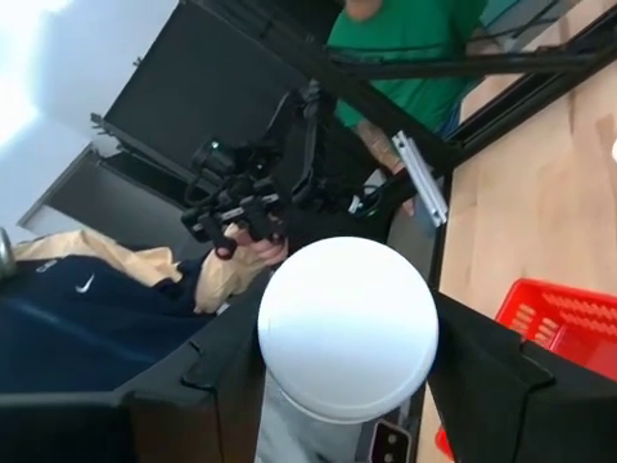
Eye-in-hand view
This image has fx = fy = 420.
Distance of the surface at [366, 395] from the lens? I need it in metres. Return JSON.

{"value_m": 0.077}

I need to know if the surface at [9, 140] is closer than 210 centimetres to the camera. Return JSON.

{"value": false}

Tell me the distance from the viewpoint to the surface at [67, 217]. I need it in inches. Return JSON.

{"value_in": 114.2}

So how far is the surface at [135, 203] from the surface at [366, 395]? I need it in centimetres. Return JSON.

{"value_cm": 318.7}

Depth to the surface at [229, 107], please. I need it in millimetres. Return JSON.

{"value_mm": 2358}

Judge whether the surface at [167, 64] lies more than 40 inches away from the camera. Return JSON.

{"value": true}

